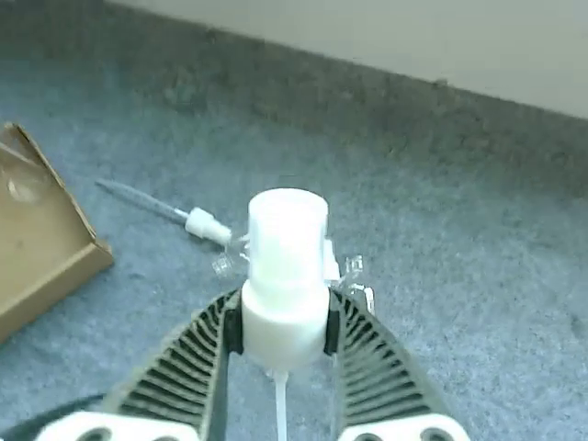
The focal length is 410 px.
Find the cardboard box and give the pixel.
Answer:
(46, 266)

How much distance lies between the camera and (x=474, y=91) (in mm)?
435

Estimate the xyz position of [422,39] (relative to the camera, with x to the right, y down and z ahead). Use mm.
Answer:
(112, -172, 396)

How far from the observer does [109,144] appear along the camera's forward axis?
0.411 metres

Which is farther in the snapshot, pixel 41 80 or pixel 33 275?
pixel 41 80

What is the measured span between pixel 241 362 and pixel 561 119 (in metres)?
0.392

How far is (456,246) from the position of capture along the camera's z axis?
377mm

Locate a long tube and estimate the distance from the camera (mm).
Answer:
(200, 221), 363 mm

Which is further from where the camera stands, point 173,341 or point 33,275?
point 33,275

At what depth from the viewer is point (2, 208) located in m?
0.383

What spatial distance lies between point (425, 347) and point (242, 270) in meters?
0.169

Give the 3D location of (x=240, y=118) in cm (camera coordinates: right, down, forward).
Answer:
(-6.5, -10.5, 42.3)

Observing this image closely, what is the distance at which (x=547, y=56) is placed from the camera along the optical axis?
1.225 ft

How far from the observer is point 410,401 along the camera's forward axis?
0.273 feet

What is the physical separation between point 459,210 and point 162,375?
1.153 feet

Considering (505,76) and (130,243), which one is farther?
(505,76)

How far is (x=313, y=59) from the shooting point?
0.448m

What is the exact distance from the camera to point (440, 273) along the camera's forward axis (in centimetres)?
36.8

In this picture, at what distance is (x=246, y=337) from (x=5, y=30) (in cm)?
52.7
